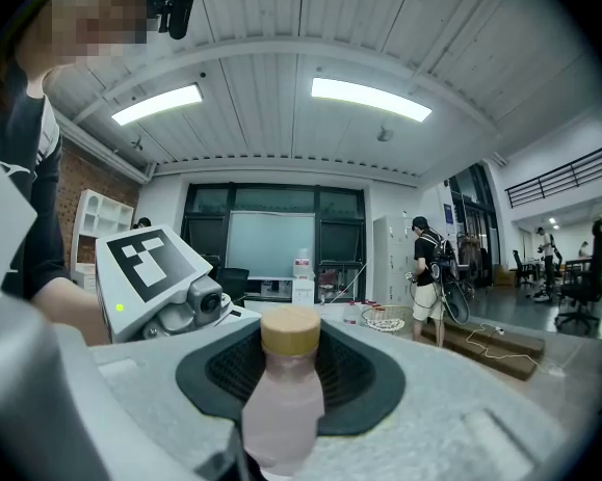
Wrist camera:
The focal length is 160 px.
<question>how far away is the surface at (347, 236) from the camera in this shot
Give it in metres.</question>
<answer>Roughly 3.003 metres from the viewpoint.</answer>
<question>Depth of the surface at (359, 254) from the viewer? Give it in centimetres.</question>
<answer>I'd say 296.0 centimetres.</answer>
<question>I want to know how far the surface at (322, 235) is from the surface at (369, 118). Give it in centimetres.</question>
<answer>It's about 202.6 centimetres.</answer>
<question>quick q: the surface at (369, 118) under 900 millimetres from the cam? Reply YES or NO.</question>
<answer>NO</answer>
